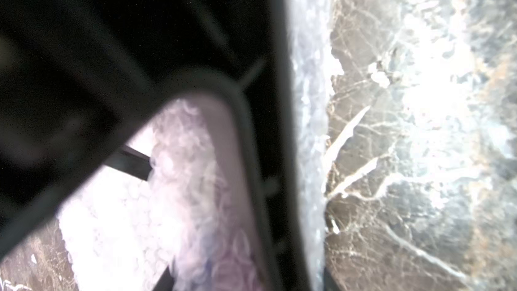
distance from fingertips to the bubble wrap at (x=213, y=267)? I estimate 4.1 cm.
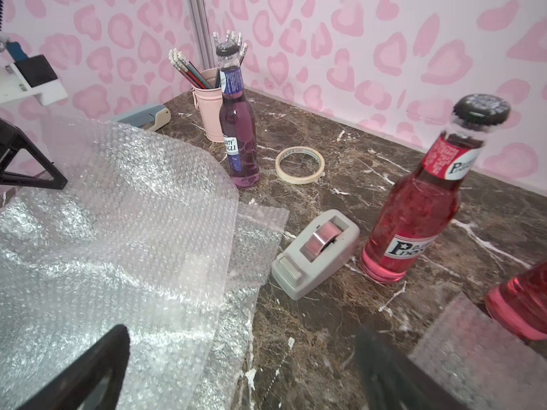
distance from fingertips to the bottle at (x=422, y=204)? I estimate 19.5 cm.
